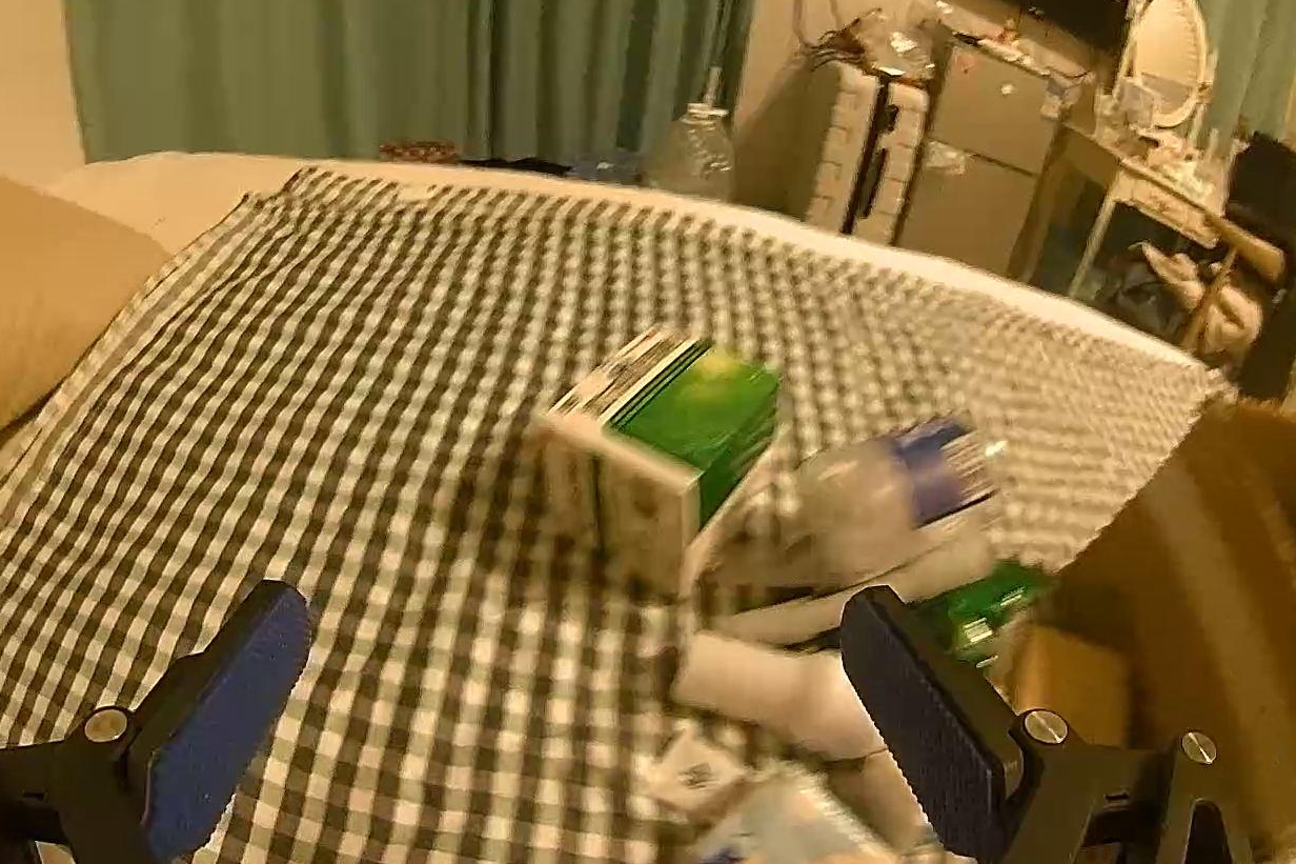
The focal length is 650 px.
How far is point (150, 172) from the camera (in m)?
0.60
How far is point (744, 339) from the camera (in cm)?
44.6
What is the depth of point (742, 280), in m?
0.49
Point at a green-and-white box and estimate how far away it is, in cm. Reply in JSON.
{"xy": [653, 445], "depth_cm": 26.0}
